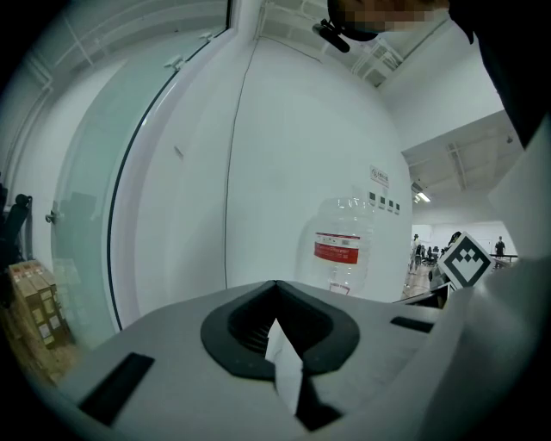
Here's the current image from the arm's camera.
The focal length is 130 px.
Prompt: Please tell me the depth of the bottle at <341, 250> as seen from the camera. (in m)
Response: ~0.429 m

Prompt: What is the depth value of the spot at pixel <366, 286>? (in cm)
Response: ~74.5 cm

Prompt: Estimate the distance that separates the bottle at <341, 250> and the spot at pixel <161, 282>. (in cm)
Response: ~75.8 cm

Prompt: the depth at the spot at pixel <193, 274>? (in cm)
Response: ~49.3 cm

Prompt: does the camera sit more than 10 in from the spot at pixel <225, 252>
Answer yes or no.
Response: yes

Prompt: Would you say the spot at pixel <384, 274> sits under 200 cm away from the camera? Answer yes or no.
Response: yes

